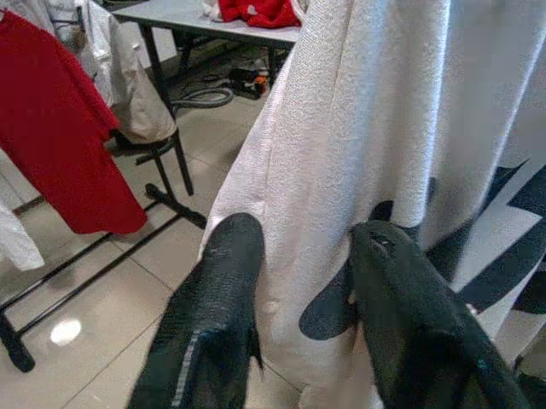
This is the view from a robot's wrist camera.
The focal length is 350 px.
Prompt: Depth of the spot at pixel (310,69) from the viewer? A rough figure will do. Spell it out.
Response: Eight centimetres.

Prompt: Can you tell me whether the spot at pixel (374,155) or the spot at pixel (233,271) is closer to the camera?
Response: The spot at pixel (233,271).

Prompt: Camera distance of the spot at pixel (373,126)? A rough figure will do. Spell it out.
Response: Nine centimetres.

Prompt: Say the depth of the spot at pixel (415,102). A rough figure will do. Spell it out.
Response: Eight centimetres.

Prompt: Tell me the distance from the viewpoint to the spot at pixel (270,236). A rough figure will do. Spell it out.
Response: Ten centimetres.

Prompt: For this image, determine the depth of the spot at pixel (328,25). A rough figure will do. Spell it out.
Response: Eight centimetres.

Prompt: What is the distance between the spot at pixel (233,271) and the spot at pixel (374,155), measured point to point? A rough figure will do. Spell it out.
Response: Five centimetres.

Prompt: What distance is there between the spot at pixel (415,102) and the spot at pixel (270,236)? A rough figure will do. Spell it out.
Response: Five centimetres.

